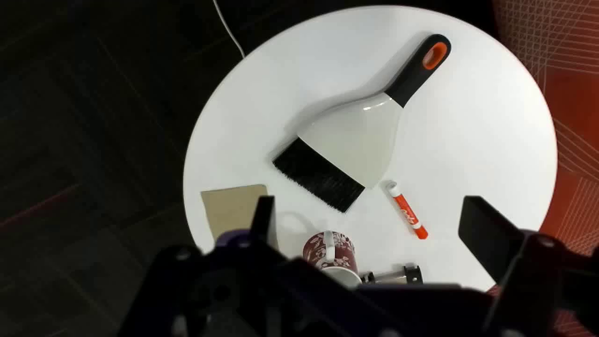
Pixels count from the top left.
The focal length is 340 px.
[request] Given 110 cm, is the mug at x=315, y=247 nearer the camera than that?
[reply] Yes
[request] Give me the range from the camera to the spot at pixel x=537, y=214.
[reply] 58.3 cm
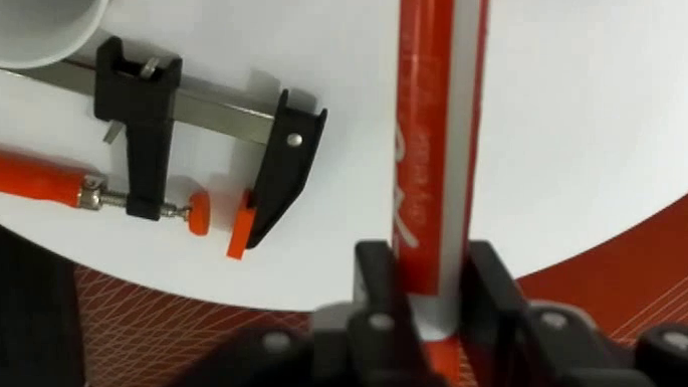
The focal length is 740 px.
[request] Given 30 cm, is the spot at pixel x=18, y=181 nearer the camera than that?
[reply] No
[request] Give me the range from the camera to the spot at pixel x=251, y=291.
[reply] 47.5 cm
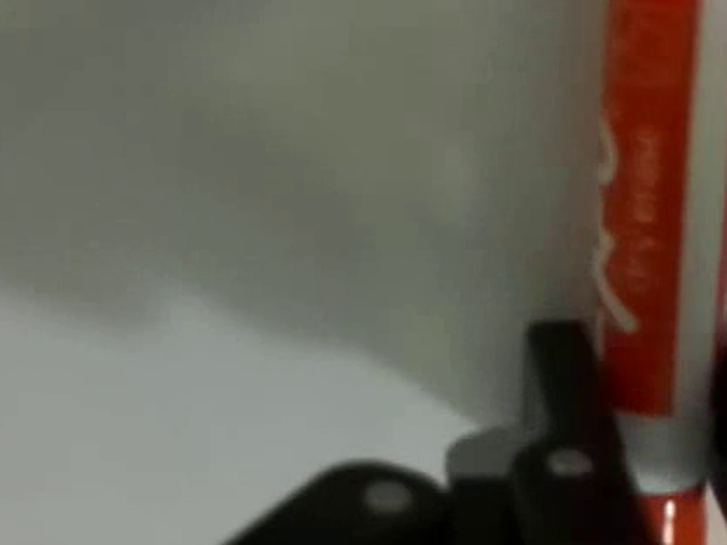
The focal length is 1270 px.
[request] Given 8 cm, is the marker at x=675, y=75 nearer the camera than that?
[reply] No
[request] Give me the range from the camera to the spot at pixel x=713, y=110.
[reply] 14.2 cm
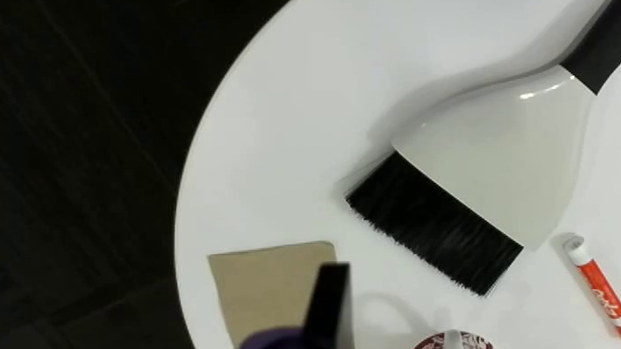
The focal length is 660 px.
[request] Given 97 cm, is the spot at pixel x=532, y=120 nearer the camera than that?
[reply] Yes
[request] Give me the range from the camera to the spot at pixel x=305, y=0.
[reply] 48.4 cm
